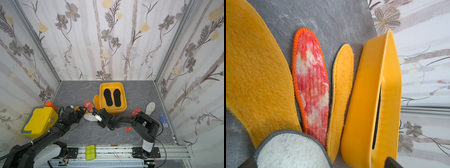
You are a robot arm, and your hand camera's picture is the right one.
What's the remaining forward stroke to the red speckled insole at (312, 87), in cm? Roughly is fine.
About 11 cm along the axis.
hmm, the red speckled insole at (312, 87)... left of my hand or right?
Left, that's it.
